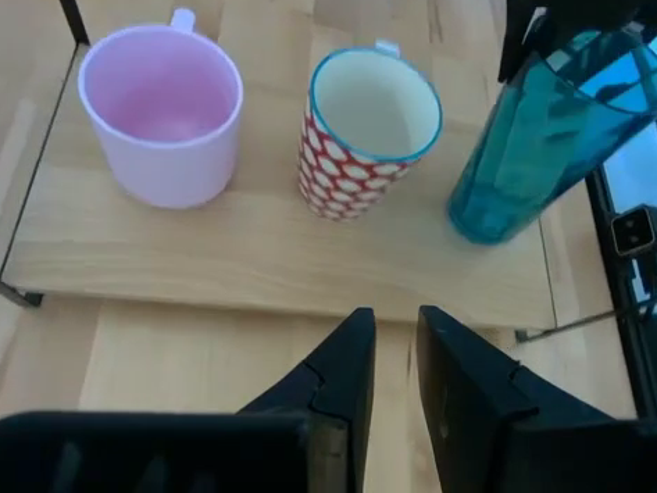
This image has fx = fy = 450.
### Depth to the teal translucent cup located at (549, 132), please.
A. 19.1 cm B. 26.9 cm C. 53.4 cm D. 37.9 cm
B

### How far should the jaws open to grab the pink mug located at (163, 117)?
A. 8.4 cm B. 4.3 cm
A

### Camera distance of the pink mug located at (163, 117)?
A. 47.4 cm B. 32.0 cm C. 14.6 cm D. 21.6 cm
B

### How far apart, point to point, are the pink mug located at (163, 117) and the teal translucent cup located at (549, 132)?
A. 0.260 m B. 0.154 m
A

